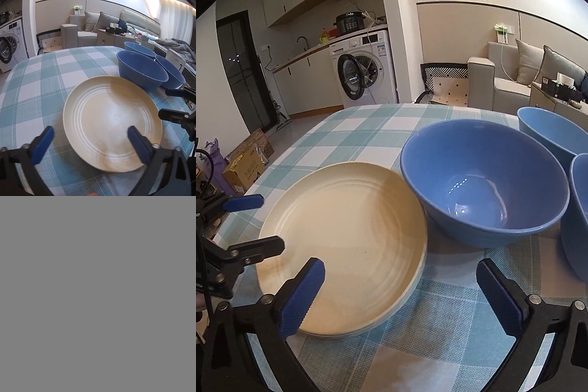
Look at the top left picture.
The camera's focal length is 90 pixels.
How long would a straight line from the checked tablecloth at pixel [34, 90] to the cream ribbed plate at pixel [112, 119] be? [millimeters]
228mm.
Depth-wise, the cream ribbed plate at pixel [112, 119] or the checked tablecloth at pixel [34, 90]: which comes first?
The cream ribbed plate.
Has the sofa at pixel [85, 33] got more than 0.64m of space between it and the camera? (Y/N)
Y.
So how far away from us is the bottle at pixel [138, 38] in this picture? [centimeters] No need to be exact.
72cm.
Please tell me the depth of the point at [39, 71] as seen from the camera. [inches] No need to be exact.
11in.
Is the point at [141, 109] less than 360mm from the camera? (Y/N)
Y.
